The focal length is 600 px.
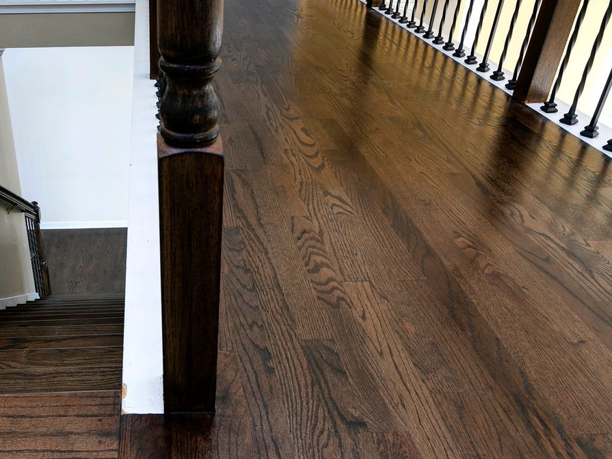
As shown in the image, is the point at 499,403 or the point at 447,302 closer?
the point at 499,403

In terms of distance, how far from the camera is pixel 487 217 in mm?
1640

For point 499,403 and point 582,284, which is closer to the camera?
point 499,403

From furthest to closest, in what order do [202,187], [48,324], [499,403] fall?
[48,324], [499,403], [202,187]

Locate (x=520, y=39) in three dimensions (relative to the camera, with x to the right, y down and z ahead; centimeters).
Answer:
(213, -199, 682)

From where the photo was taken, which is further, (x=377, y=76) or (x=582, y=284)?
(x=377, y=76)

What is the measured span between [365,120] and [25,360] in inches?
53.0

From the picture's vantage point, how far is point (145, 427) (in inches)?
37.1

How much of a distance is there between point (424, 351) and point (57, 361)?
1.07 metres

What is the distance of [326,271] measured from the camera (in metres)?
1.37

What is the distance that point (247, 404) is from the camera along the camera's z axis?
102cm

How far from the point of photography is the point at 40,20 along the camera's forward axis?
3.57 meters

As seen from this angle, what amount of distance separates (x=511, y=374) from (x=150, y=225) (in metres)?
0.79

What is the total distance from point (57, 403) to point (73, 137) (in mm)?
4950

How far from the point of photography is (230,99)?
2.19 metres

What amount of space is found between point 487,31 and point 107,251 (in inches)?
177

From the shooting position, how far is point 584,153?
200cm

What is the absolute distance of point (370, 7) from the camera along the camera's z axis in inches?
139

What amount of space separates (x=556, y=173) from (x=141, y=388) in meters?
1.36

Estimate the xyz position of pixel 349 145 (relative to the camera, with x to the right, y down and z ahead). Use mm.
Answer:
(120, -264, 1935)

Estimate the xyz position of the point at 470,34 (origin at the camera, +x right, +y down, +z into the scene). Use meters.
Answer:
(1.52, -1.91, 6.28)

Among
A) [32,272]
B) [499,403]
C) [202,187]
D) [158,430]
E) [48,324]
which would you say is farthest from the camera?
[32,272]

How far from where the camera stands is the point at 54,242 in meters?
5.59
